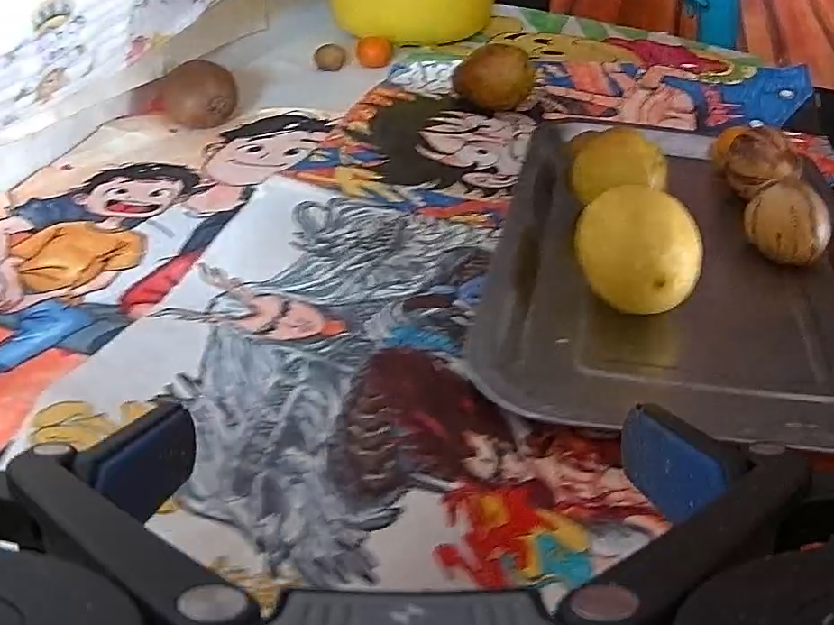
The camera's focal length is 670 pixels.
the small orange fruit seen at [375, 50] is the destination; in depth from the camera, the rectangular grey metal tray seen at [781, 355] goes farther
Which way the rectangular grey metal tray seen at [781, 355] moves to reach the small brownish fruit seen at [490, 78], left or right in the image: left.
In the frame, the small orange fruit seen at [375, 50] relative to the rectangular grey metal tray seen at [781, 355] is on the left.
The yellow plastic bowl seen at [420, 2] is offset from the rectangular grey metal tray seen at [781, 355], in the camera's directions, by 6.2 in left, 11.2 in up and 13.7 in forward.
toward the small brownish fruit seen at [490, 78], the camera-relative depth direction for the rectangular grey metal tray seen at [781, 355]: farther
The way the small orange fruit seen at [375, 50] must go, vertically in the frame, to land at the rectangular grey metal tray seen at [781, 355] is down.
